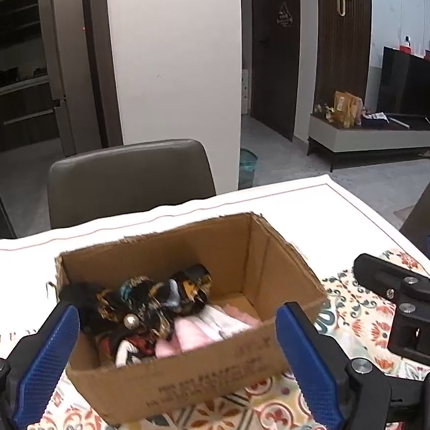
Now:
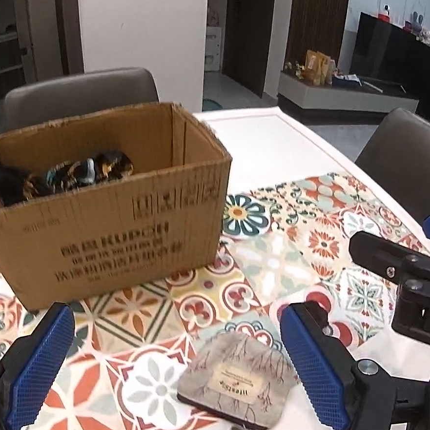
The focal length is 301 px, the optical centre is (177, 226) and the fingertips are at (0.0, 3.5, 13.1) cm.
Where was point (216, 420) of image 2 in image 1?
out of view
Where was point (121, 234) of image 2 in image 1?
[218, 370]
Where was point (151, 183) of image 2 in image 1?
[256, 332]
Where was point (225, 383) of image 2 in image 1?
out of view
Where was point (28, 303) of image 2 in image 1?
[111, 420]
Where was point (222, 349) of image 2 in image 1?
out of view
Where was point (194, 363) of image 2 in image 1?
out of view
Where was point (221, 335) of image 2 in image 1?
out of view
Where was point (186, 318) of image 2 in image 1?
[267, 426]
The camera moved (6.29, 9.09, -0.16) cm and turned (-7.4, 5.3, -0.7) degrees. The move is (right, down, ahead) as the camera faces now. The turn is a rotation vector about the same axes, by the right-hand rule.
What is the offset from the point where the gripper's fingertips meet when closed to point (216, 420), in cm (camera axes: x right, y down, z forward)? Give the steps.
In image 1: out of view, so can't triangulate
Depth ≈ 23.3 cm
Right of the camera ≈ 3.6 cm
Down from the camera ≈ 17.9 cm
Offset = (right, down, depth) − fingertips = (3.6, 17.9, 23.3) − (0.0, 3.5, 13.1) = (3.6, 14.4, 10.2) cm
If I closed now, would that point be between the fingertips? no
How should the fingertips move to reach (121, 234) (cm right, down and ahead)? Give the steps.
In image 1: (218, 370)
Lens distortion: too large to triangulate
Depth ≈ 26.8 cm
Right of the camera = (x − centre x) × depth / focal length = (121 − 177) × 26.8 / 301 = -5.0 cm
Down from the camera = (y − centre y) × depth / focal length = (234 − 226) × 26.8 / 301 = 0.7 cm
Offset = (right, down, depth) − fingertips = (-5.0, 0.7, 26.8) − (0.0, 3.5, 13.1) = (-5.0, -2.8, 13.7) cm
If I closed now, would that point be between the fingertips? no
